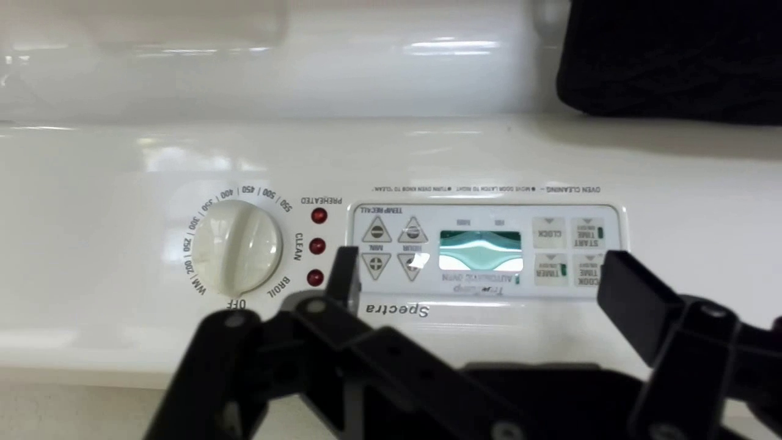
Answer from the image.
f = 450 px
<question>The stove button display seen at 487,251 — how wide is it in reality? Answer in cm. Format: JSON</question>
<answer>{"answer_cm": 2.2}</answer>
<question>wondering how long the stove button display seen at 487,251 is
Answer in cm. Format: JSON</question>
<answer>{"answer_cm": 4.4}</answer>
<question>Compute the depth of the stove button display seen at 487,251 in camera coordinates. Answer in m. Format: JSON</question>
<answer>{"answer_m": 0.246}</answer>
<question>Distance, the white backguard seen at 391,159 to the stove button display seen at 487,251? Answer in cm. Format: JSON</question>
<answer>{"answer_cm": 7.6}</answer>
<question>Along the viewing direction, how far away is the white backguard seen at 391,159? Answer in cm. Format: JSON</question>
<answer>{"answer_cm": 26.1}</answer>
